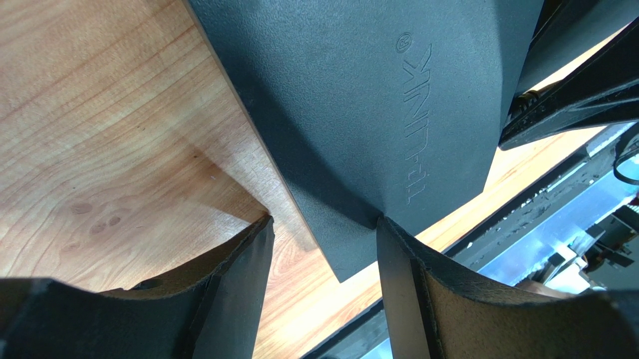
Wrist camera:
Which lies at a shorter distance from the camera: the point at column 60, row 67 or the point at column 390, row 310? the point at column 60, row 67
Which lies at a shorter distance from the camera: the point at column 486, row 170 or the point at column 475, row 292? the point at column 475, row 292
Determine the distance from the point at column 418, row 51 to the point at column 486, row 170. 9.9 centimeters
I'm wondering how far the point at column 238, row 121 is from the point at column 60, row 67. 4.7 centimeters
